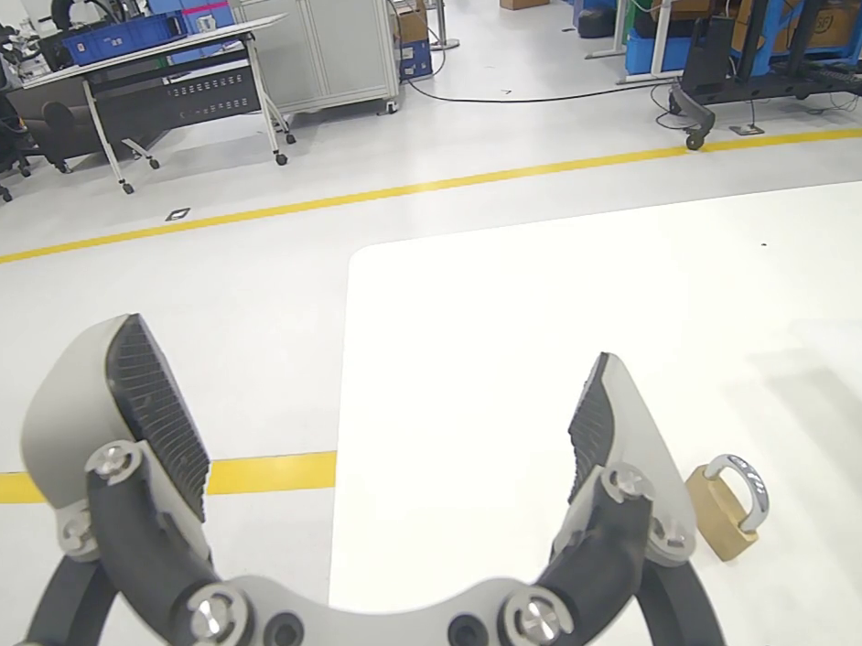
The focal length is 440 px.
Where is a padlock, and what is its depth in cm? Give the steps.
Position in the image: (725, 514)
Opposite edges: (713, 460), (747, 547)
Span in the image = √((747 − 713)² + (547 − 460)²) = 93 px
Actual span ≈ 4.7 cm
Distance from the camera = focal length × actual span / span in the image = 440 × 4.7 / 93 = 22.2 cm
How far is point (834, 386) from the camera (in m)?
0.292
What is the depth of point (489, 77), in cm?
305.3
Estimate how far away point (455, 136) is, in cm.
242.5
